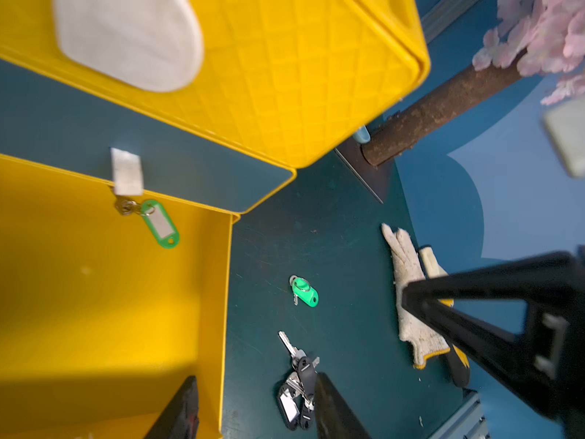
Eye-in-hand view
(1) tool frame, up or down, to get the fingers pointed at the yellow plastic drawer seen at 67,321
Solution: down
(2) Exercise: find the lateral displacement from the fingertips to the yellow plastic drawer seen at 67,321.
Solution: 14.5 cm left
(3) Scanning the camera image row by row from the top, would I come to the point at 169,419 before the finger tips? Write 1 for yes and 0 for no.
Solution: 0
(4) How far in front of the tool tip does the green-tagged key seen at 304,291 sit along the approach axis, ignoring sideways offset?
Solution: 18.5 cm
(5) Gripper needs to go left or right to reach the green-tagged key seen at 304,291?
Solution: right
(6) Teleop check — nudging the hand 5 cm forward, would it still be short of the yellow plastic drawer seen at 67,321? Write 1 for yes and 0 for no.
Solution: 1
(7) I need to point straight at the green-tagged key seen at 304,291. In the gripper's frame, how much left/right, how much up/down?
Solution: 5.9 cm right / 11.6 cm down
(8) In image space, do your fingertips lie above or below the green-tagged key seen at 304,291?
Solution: below
